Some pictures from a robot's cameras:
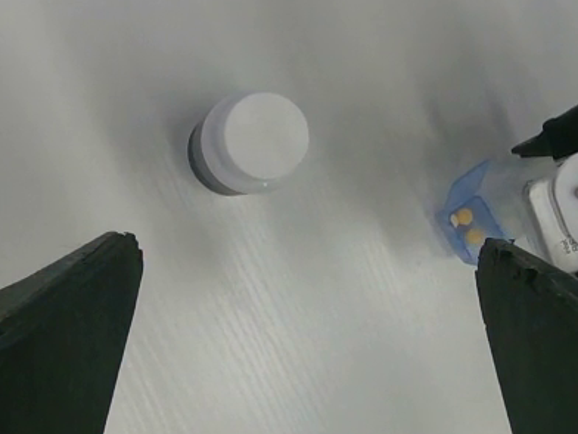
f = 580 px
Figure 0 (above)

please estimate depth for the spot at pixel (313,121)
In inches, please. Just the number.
14
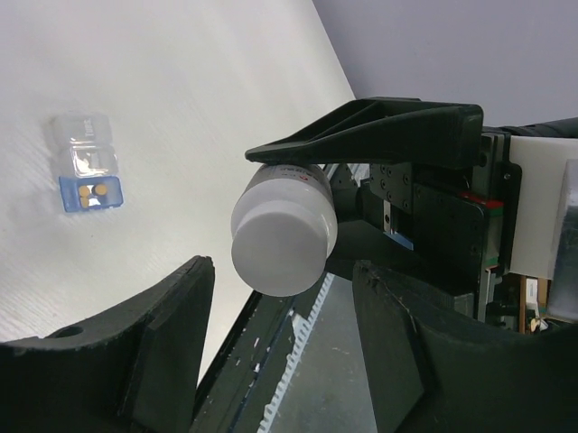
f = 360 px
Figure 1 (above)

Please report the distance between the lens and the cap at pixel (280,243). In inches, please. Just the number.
6
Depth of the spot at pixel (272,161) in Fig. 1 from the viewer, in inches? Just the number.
7
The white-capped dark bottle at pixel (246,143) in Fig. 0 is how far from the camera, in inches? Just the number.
10
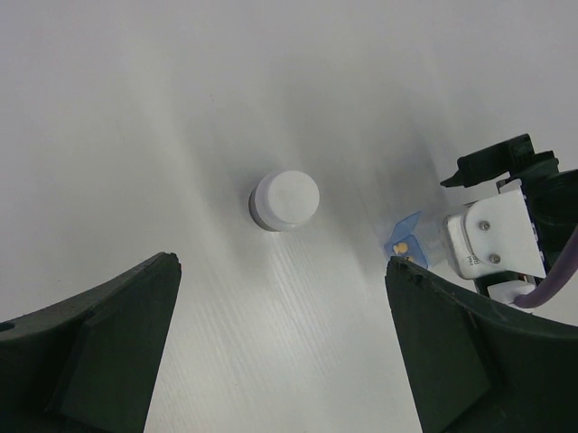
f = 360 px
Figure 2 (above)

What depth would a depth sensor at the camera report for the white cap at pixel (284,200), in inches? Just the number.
10
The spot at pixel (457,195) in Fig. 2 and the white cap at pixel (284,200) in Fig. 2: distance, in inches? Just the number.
9
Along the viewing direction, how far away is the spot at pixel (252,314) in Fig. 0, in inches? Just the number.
13
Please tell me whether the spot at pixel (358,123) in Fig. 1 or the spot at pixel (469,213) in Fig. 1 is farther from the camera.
spot at pixel (358,123) in Fig. 1
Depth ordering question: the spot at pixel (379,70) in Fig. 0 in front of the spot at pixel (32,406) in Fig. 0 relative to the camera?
No.
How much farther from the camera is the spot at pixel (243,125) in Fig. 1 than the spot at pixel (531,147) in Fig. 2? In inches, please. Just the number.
8
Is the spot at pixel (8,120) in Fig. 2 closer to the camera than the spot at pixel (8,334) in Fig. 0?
No.
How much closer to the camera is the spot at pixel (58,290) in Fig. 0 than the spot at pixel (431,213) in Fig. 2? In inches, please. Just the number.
11
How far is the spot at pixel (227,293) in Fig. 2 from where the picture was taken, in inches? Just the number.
13
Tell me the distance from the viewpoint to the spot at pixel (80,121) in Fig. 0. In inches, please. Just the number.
12
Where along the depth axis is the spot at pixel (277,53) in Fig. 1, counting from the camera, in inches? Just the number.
22
